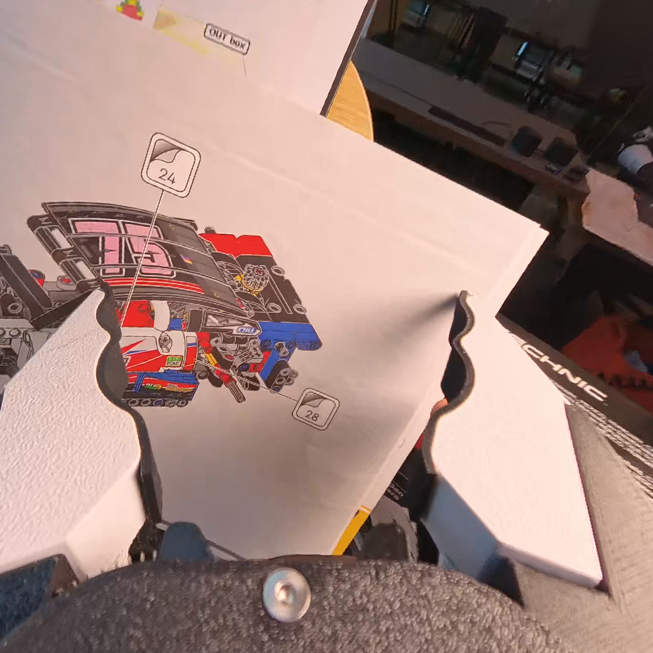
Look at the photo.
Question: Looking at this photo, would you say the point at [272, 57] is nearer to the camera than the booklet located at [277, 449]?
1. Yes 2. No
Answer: 1

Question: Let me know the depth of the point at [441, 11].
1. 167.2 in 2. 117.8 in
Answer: 2

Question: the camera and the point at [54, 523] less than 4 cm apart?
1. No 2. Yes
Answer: 1

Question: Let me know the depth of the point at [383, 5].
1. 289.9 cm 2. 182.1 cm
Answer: 1

